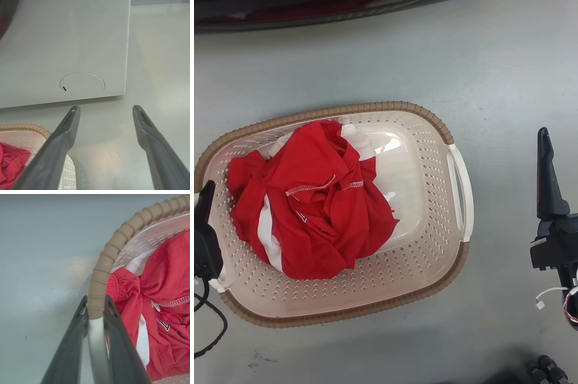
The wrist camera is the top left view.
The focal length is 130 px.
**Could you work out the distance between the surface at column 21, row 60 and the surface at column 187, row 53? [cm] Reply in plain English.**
Measured in 3D, the distance from the surface at column 21, row 60 to the surface at column 187, row 53 is 52.8 centimeters.

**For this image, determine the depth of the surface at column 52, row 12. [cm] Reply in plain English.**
The camera sees the surface at column 52, row 12 at a depth of 18.0 centimeters.

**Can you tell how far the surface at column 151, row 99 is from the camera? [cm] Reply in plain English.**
From the viewpoint of this photo, the surface at column 151, row 99 is 37.8 centimeters away.

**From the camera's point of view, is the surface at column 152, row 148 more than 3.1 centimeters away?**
Yep.

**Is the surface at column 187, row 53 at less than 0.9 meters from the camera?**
Yep.

